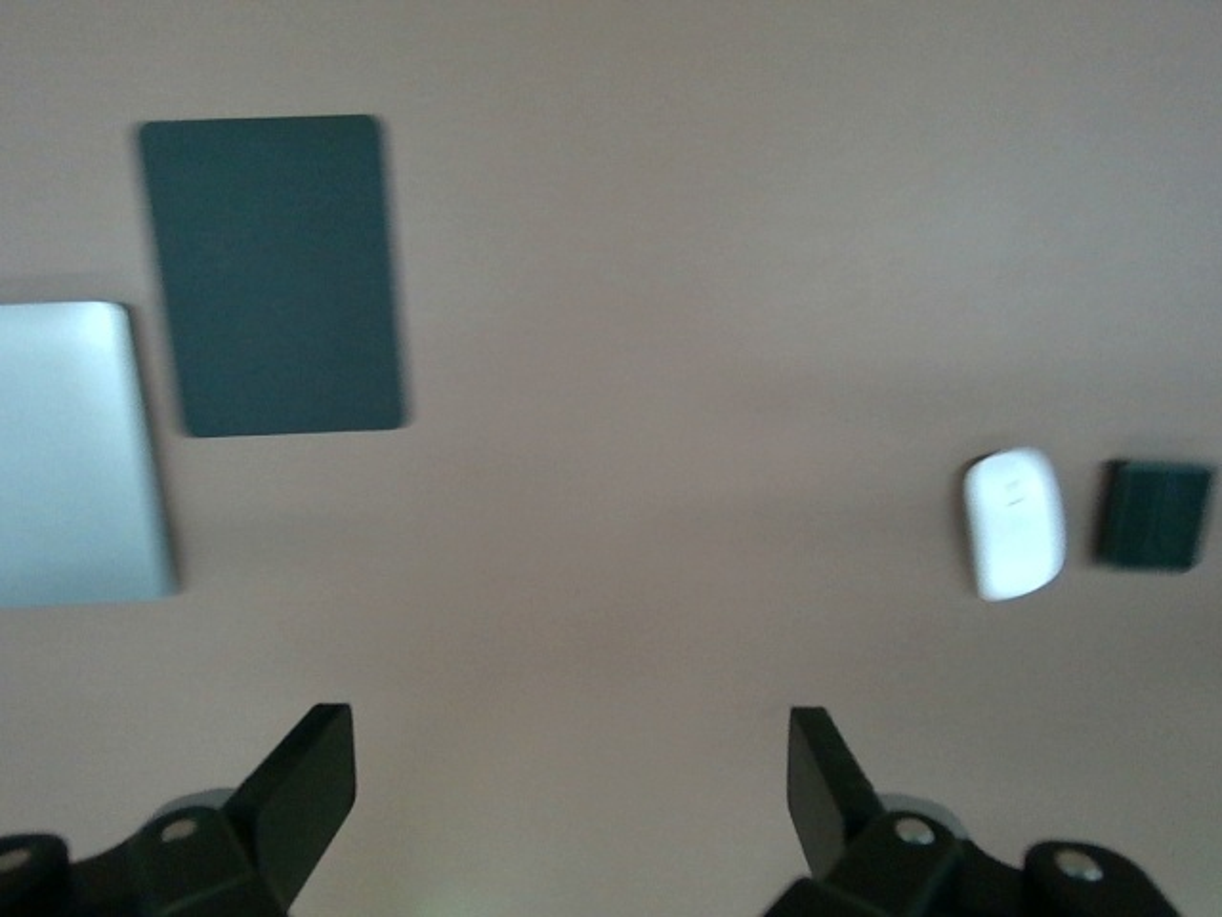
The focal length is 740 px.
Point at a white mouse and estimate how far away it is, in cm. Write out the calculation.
Pixel: (1012, 495)
Opposite edges: (1004, 452), (1027, 592)
Apparent size = sqrt((1027 - 1004)**2 + (592 - 452)**2) = 142 px
Actual size ~ 10.7 cm
Distance = focal length * actual size / apparent size = 740 * 10.7 / 142 = 55.8 cm
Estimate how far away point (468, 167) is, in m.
0.490
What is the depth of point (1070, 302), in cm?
52.6
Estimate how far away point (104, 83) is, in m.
0.470
